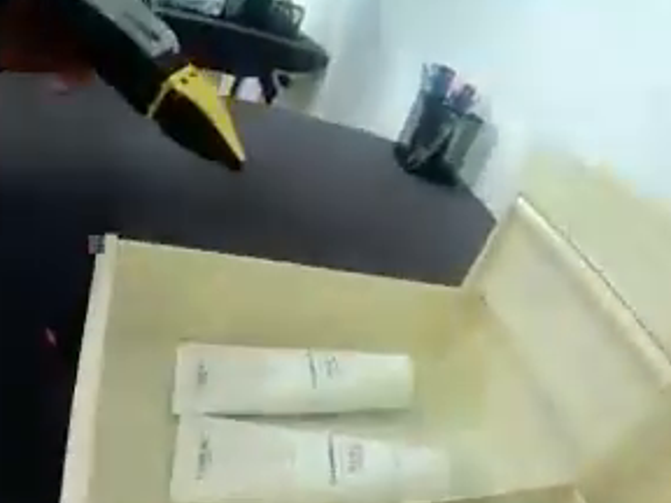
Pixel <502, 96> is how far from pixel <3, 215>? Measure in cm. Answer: About 59.3 cm.
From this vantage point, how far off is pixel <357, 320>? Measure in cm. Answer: 24.9 cm, roughly.
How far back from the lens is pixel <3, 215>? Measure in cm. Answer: Approximately 26.1 cm.
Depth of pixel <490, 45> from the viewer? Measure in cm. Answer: The camera is 65.6 cm from pixel <490, 45>.
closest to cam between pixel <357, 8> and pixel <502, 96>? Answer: The nearer one is pixel <502, 96>.
